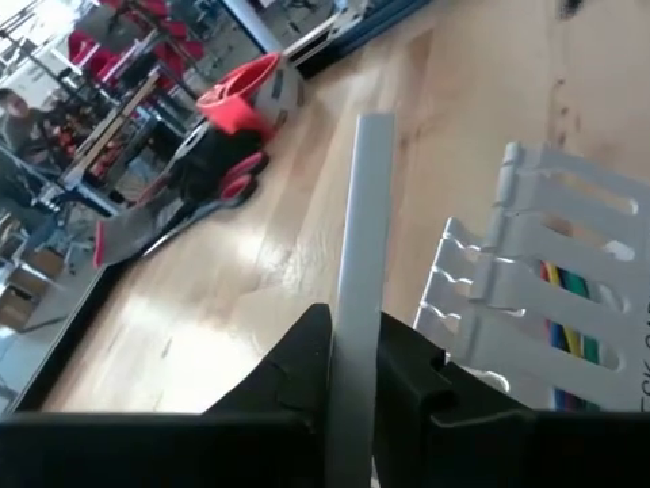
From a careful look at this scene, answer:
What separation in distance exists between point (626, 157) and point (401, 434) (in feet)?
0.602

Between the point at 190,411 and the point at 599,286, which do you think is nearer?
the point at 599,286

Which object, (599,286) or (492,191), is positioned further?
(492,191)

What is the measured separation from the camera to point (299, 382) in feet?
0.214

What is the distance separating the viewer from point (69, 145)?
3075 millimetres

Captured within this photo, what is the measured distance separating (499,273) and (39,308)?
371.3 centimetres

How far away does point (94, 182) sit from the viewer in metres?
3.173

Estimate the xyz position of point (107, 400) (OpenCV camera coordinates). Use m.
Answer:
(-0.186, 0.134, 0.364)

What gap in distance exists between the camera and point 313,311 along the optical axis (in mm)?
100

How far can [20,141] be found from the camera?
2.890 meters

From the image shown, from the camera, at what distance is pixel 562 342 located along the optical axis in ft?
0.373

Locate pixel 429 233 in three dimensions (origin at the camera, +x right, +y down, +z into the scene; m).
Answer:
(0.057, -0.006, 0.242)

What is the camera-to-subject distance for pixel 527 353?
0.108 metres

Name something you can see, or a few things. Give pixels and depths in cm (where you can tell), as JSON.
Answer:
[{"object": "long thin grey strip", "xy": [359, 232], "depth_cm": 8.9}, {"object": "cables", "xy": [568, 339]}]

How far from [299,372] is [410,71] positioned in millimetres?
361

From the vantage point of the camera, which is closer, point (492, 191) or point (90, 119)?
point (492, 191)

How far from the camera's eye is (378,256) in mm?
87

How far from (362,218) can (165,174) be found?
1.862 ft
